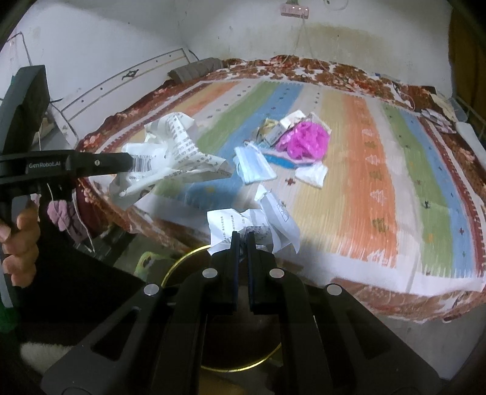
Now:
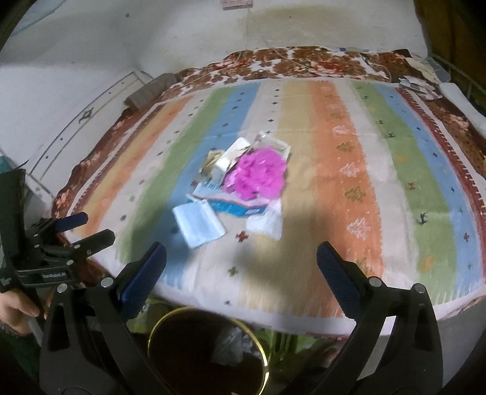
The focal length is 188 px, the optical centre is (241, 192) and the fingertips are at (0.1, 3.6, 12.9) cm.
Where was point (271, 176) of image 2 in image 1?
[318, 143]
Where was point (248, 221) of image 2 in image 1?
[297, 171]
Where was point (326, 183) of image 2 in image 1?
[355, 163]
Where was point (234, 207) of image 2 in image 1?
[284, 161]
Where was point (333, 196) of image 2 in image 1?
[360, 172]
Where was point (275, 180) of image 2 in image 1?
[321, 147]
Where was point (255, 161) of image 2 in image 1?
[310, 127]
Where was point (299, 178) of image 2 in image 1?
[334, 155]
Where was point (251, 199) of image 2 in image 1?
[298, 159]
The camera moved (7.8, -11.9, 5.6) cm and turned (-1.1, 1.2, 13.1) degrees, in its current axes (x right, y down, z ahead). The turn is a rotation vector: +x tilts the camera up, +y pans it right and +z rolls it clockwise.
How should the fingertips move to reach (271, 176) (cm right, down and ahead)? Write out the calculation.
In image 1: (318, 143)
Lens distortion: too large to triangulate
Depth by eye ≈ 30.0 cm
Right of the camera ≈ 5.0 cm
Down from the camera ≈ -2.6 cm
Offset = (right, down, depth) - fingertips = (5.0, -2.6, 30.0) - (0.1, 3.6, 12.9) = (4.9, -6.2, 17.1) cm
Between the fingers? no
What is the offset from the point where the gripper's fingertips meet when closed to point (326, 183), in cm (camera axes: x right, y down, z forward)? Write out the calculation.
In image 1: (355, 163)
Lens distortion: too large to triangulate
Depth by eye ≈ 32.9 cm
Right of the camera ≈ 16.3 cm
Down from the camera ≈ -1.6 cm
Offset = (right, down, depth) - fingertips = (16.3, -1.6, 32.9) - (0.1, 3.6, 12.9) = (16.2, -5.2, 20.0) cm
Between the fingers? no
